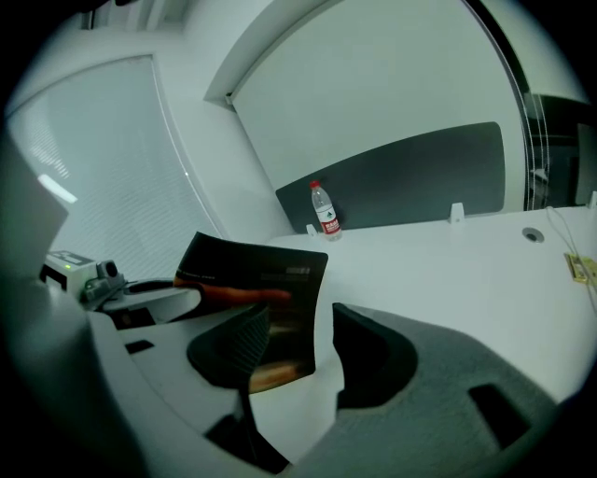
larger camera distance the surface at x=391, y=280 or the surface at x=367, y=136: the surface at x=367, y=136
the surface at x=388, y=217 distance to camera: 406 mm
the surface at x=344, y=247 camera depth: 447 mm
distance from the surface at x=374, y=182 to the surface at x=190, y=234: 792 mm
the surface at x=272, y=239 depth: 864 mm
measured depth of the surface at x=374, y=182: 370 mm
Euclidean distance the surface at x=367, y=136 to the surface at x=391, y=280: 507 mm
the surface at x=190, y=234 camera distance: 582 mm
